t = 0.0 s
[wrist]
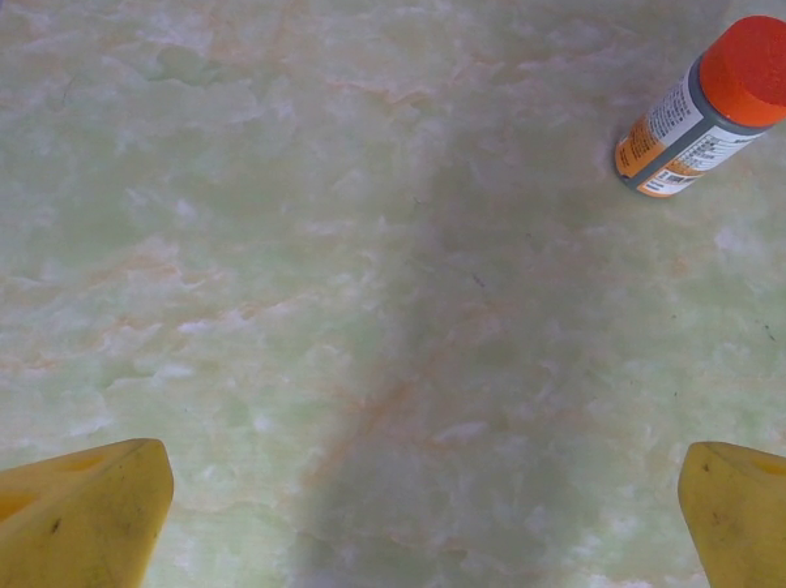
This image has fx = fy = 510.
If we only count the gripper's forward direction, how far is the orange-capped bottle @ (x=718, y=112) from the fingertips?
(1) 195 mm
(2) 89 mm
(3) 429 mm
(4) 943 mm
(1)
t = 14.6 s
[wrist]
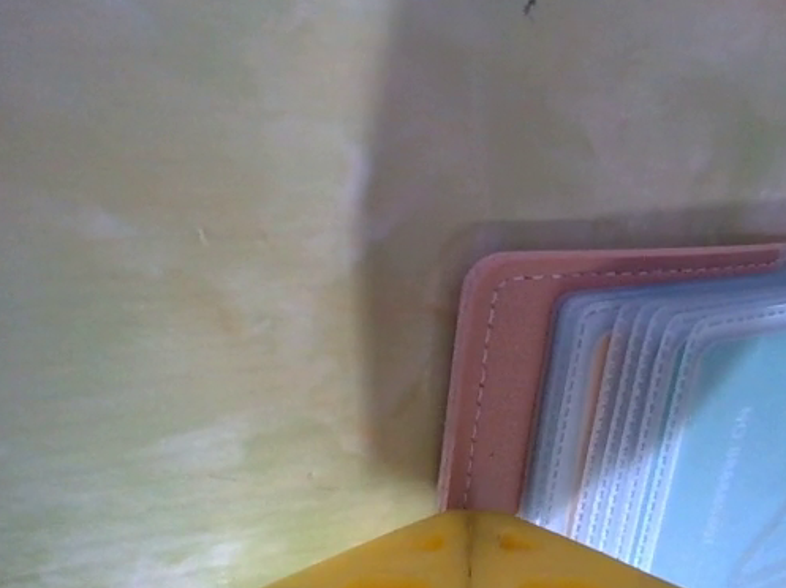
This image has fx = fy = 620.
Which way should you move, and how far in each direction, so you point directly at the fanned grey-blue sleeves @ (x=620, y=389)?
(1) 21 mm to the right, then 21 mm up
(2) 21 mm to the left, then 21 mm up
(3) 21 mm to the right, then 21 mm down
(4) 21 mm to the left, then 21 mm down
(1)
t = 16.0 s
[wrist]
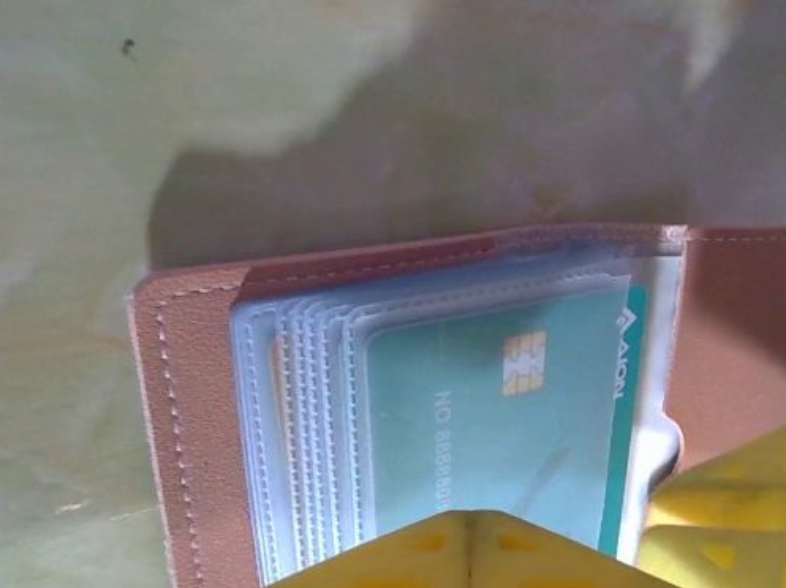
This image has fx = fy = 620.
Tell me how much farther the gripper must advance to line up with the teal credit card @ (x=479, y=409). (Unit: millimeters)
14 mm
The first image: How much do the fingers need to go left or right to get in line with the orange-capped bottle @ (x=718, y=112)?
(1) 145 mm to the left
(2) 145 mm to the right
(2)
